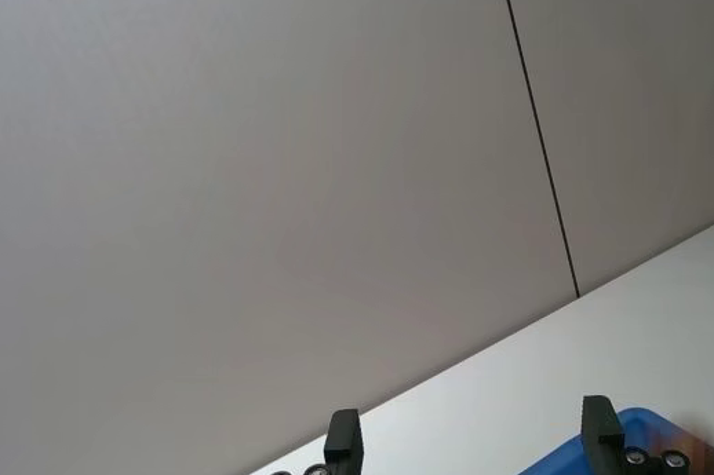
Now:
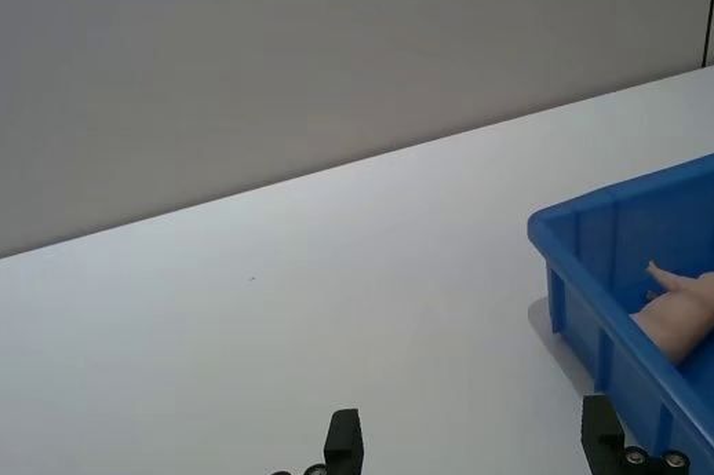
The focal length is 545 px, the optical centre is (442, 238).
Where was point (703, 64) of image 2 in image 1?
[577, 293]
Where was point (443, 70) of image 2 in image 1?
[336, 363]
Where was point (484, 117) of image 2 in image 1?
[387, 392]
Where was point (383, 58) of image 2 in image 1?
[276, 367]
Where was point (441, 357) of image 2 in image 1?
out of view
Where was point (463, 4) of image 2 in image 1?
[343, 304]
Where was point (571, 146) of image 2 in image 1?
[467, 414]
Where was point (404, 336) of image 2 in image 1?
out of view
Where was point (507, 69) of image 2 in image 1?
[398, 345]
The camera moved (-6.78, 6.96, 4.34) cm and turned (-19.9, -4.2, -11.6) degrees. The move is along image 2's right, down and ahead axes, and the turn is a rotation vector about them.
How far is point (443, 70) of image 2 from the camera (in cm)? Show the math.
In image 1: (336, 363)
Lens distortion: small
Without the rotation = (336, 363) rotated by (19.9, 4.2, 11.6) degrees = (375, 153)
Shift in y = 153 - 70 = 83 px
Pixels from centre = 153 - 238 = -85 px
Depth = (focal length · move down - pixels from centre · move ahead) / shift = (545 · 6.96 - (-85) · 4.34) / 83 = (3793.2 - (-368.9)) / 83 = 4162.1 / 83 = 50.1 cm
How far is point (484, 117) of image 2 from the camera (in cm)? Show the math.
In image 1: (387, 392)
Lens distortion: small
Without the rotation = (387, 392) rotated by (19.9, 4.2, 11.6) degrees = (419, 190)
Shift in y = 190 - 117 = 73 px
Pixels from centre = 190 - 238 = -48 px
Depth = (focal length · move down - pixels from centre · move ahead) / shift = (545 · 6.96 - (-48) · 4.34) / 73 = (3793.2 - (-208.32)) / 73 = 4001.52 / 73 = 54.8 cm
